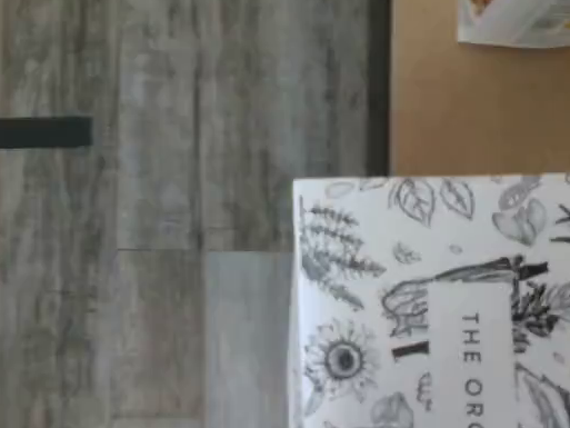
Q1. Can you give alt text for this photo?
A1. A white package with botanical drawings and a tan surface are seen from above a grey wood-look floor.

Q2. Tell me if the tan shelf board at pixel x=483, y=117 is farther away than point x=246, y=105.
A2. no

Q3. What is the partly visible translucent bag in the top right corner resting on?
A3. The tan surface

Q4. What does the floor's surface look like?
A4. It has a grey, weathered wood-grain look with seams between planks.

